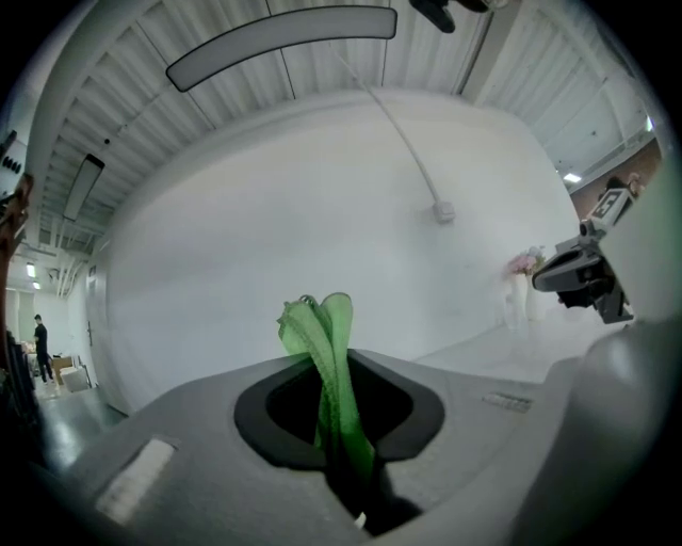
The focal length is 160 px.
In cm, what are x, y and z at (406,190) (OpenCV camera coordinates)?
(33.3, -38.8, 68.9)

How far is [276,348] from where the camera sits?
625mm

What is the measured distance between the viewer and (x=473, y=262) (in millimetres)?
615

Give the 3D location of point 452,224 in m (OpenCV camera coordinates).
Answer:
(0.544, -0.221, 0.649)

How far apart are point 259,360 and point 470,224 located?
1183mm

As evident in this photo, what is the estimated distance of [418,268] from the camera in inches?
24.85

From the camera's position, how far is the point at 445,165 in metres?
0.699

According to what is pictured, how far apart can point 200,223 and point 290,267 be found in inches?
25.79

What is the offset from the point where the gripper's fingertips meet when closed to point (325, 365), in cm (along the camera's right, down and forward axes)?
(-1.5, 0.3, -2.3)

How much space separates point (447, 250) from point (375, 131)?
0.788 m

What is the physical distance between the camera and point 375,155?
732 mm

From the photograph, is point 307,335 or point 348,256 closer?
point 307,335

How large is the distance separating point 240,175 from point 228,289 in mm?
661

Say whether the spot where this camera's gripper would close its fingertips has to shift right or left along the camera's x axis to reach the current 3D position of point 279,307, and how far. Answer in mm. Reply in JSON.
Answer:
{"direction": "left", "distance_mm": 250}

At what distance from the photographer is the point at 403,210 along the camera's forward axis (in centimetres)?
67.4

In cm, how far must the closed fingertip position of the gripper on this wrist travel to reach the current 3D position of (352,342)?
54.8

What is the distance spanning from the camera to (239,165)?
79.5 cm

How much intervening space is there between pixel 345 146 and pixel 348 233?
1.731 feet

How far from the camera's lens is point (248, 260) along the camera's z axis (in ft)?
2.268

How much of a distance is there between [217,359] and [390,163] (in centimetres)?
132.4

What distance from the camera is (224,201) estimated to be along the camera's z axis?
29.94 inches

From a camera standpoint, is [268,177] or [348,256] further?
[268,177]

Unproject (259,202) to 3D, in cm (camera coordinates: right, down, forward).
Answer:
(-39.4, -35.2, 73.6)

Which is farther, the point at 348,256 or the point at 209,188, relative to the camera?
the point at 209,188

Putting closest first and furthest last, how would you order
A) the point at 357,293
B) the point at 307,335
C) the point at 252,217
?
the point at 307,335
the point at 357,293
the point at 252,217

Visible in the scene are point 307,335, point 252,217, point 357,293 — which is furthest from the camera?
point 252,217

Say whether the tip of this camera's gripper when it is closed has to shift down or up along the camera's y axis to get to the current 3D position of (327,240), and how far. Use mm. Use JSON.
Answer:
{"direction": "up", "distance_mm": 185}
